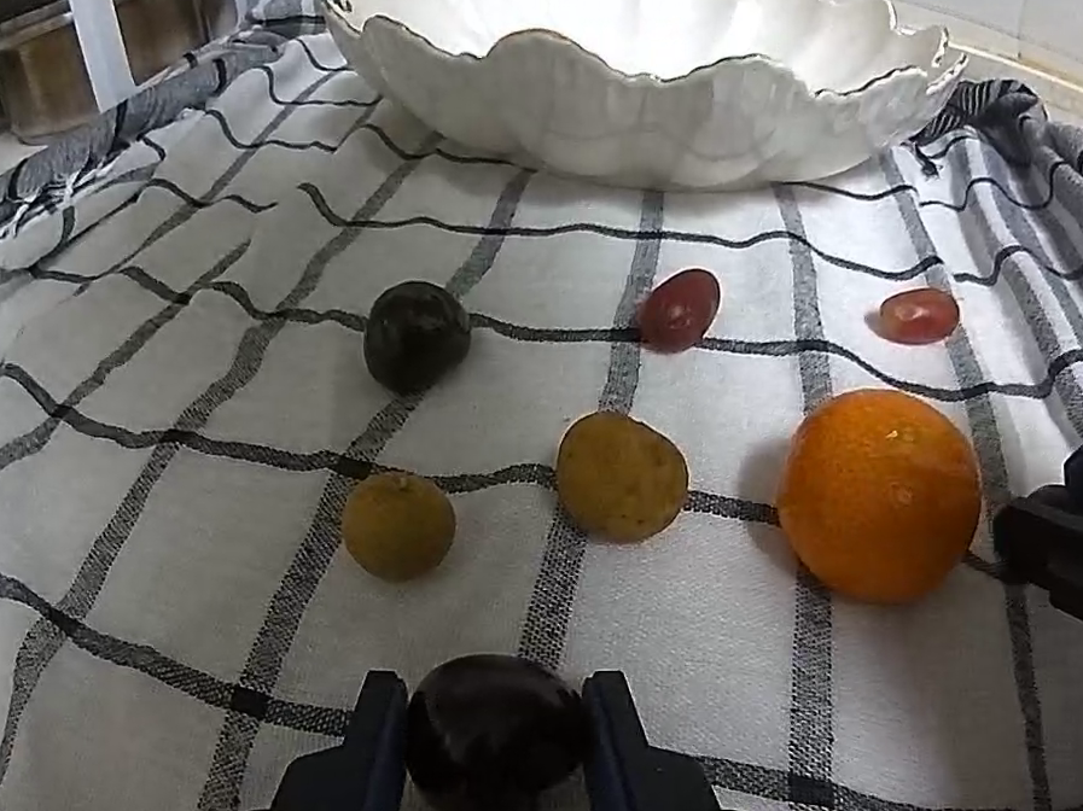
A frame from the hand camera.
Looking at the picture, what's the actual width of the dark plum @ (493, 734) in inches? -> Approx. 1.1 inches.
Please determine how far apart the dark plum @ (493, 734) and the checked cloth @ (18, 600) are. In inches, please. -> Approx. 4.8 inches.
